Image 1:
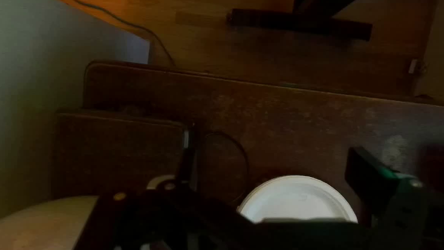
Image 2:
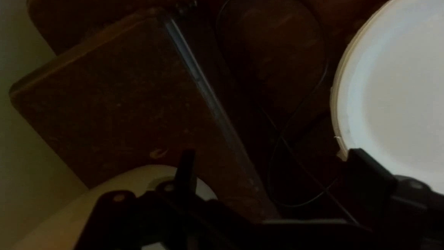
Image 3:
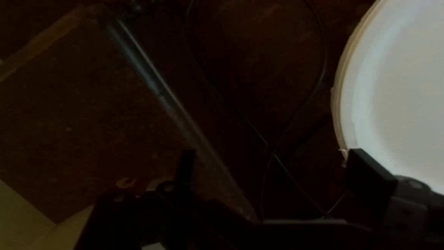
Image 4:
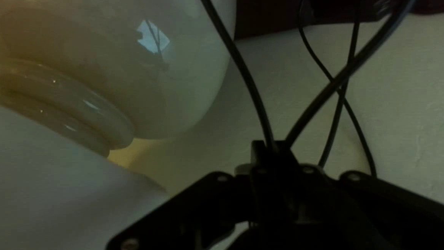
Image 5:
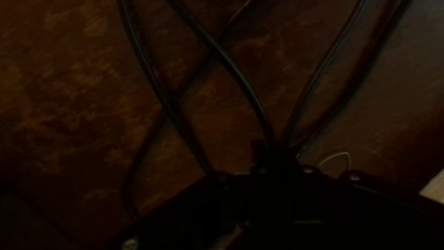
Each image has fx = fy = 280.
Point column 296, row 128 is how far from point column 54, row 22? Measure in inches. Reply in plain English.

They're about 6.5 inches apart.

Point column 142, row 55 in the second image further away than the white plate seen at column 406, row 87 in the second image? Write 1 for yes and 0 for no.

0

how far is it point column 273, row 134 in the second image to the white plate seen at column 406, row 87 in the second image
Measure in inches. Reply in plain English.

About 7.2 inches, straight-line.

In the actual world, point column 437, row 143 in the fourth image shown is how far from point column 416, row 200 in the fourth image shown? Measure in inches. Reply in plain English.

I get 7.0 inches.

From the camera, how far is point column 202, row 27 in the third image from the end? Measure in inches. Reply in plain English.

12.1 inches.

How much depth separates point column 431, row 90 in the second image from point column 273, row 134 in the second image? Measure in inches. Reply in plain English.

About 4.8 inches further away.

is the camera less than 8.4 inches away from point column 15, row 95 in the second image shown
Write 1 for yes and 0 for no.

0

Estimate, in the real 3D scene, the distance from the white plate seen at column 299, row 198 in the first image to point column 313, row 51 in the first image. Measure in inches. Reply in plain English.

Estimated: 49.5 inches.

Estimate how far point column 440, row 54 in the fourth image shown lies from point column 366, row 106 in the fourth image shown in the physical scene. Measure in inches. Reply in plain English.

Somewhere around 3.6 inches.

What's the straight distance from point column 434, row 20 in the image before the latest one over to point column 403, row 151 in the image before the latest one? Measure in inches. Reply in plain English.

They're about 6.8 inches apart.

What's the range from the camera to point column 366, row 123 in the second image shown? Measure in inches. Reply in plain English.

The camera is 13.1 inches from point column 366, row 123 in the second image shown.

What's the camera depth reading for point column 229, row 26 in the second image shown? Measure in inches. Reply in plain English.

Its depth is about 14.3 inches.

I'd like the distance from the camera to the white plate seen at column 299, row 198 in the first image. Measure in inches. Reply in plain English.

About 22.4 inches.

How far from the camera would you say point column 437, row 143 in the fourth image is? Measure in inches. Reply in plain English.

It's roughly 9.5 inches from the lens.

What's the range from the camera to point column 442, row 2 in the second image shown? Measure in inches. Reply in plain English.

Estimated at 10.7 inches.

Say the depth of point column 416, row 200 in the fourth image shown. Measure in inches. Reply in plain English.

I'd estimate 4.1 inches.

